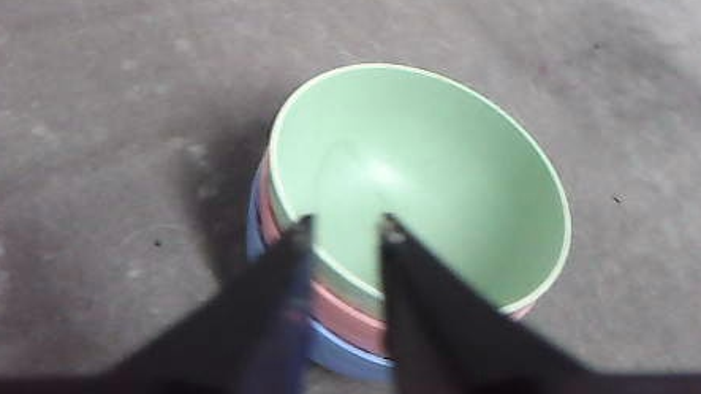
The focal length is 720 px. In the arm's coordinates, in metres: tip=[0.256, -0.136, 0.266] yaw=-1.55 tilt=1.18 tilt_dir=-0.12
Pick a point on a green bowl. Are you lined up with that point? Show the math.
Green bowl: pixel (372, 140)
Spot straight below the gripper: below the picture
Error right in the picture ≈ 0.080 m
Error up in the picture ≈ 0.218 m
Picture right, in the arm's axes = (cos(yaw), sin(yaw)) = (cos(-1.55), sin(-1.55)) = (0.021, -1.000)
Picture up, in the arm's axes = (-sin(yaw), cos(yaw)) = (1.000, 0.021)
Move = error right * picture right + error up * picture up = 0.080 * (0.021, -1.000) + 0.218 * (1.000, 0.021) = (0.220, -0.075) m
New position = tip + move = (0.256, -0.136) + (0.220, -0.075) = (0.476, -0.211) m
Length of the move = sqrt(0.220^2 + (-0.075)^2) = 0.232 m
Lined up (within 0.02 m)? 0.232 >= 0.02, so no
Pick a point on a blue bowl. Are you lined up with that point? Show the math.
Blue bowl: pixel (329, 352)
Spot straight below the gripper: below the picture
Error right in the picture ≈ 0.058 m
Error up in the picture ≈ 0.089 m
Picture right, in the arm's axes = (cos(yaw), sin(yaw)) = (cos(-1.55), sin(-1.55)) = (0.021, -1.000)
Picture up, in the arm's axes = (-sin(yaw), cos(yaw)) = (1.000, 0.021)
Move = error right * picture right + error up * picture up = 0.058 * (0.021, -1.000) + 0.089 * (1.000, 0.021) = (0.090, -0.056) m
New position = tip + move = (0.256, -0.136) + (0.090, -0.056) = (0.346, -0.192) m
Length of the move = sqrt(0.090^2 + (-0.056)^2) = 0.106 m
Lined up (within 0.02 m)? 0.106 >= 0.02, so no
